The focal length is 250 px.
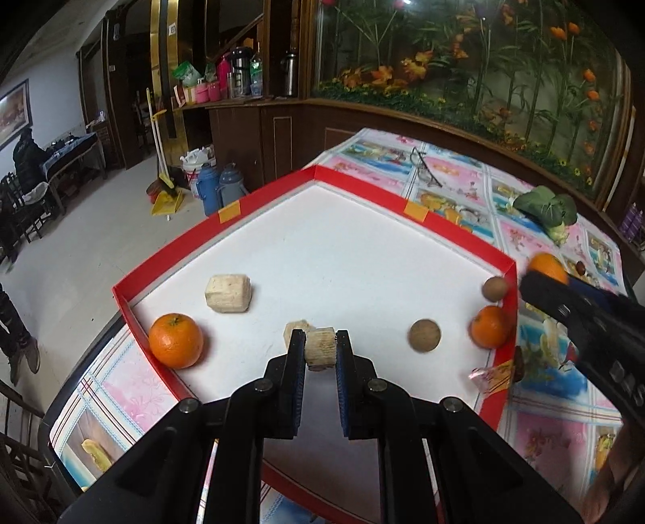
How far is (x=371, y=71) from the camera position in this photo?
89.1 centimetres

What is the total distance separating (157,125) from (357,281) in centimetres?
183.6

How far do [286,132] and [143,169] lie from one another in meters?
2.185

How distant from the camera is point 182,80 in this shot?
1.077 metres

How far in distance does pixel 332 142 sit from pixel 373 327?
4.122 ft

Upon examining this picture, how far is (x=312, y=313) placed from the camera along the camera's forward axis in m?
0.167

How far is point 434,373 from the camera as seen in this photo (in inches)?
5.54

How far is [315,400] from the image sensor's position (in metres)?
0.127

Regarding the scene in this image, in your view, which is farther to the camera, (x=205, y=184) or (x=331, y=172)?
(x=205, y=184)

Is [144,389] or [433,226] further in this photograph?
[433,226]

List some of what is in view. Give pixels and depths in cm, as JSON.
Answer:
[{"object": "red tray", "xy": [421, 213], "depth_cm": 23.6}]

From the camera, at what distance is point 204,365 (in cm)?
13.4

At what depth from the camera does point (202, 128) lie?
148.5cm

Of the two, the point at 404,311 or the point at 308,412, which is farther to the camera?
the point at 404,311

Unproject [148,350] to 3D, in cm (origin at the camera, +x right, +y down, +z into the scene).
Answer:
(-9.9, 4.5, 11.4)

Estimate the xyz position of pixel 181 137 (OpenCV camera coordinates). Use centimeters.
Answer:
(-104.9, -103.2, 147.1)

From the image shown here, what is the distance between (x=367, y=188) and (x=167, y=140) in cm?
204.5

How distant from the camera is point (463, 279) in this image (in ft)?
0.666
